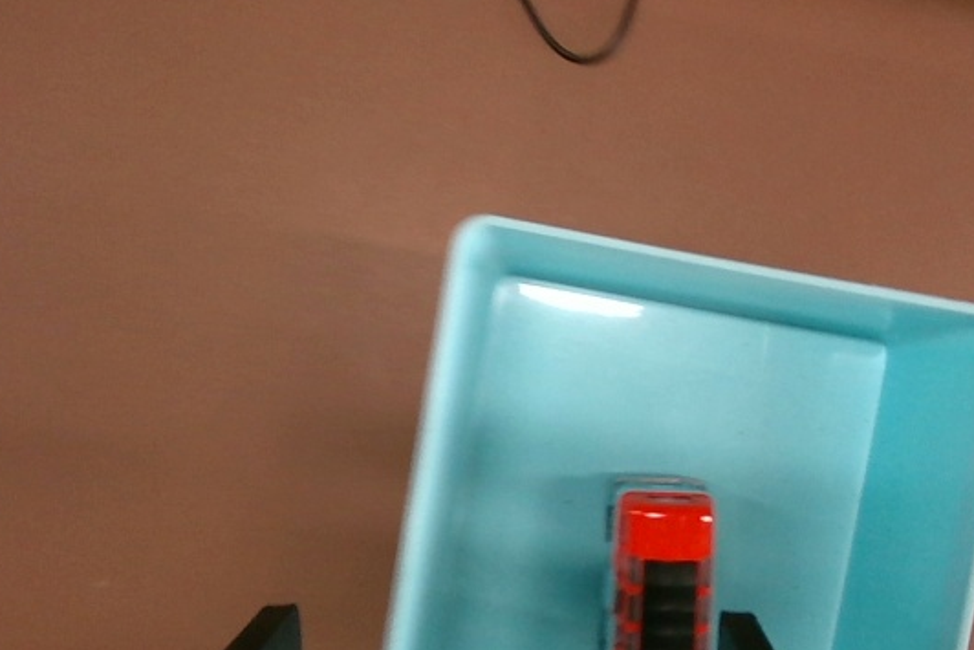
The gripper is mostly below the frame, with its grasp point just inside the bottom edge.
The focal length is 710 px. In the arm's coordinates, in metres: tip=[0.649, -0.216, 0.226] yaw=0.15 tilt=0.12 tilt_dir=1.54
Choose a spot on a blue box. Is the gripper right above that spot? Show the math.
Blue box: at (925, 478)
Where the gripper would land: (531, 480)
Gap right in the picture ≈ 0.190 m
Gap up in the picture ≈ 0.006 m
Picture right, in the arm's axes = (cos(yaw), sin(yaw)) = (cos(0.15), sin(0.15)) = (0.989, 0.149)
Picture up, in the arm's axes = (-sin(yaw), cos(yaw)) = (-0.149, 0.989)
Move = gap right × picture right + gap up × picture up = 0.190 × (0.989, 0.149) + 0.006 × (-0.149, 0.989) = (0.187, 0.034) m
New position = tip + move = (0.649, -0.216) + (0.187, 0.034) = (0.836, -0.182) m
Distance to move = √(0.187² + 0.034²) = 0.190 m
Lined up (within 0.02 m)? 0.190 ≥ 0.02, so no
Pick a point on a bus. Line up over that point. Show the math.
Bus: at (661, 608)
Where the gripper would land: (531, 480)
Gap right in the picture ≈ 0.062 m
Gap up in the picture ≈ -0.053 m
Picture right, in the arm's axes = (cos(yaw), sin(yaw)) = (cos(0.15), sin(0.15)) = (0.989, 0.149)
Picture up, in the arm's axes = (-sin(yaw), cos(yaw)) = (-0.149, 0.989)
Move = gap right × picture right + gap up × picture up = 0.062 × (0.989, 0.149) + (-0.053) × (-0.149, 0.989) = (0.069, -0.043) m
New position = tip + move = (0.649, -0.216) + (0.069, -0.043) = (0.718, -0.259) m
Distance to move = √(0.069² + (-0.043)²) = 0.081 m
Lined up before the move (within 0.02 m)? 0.081 ≥ 0.02, so no
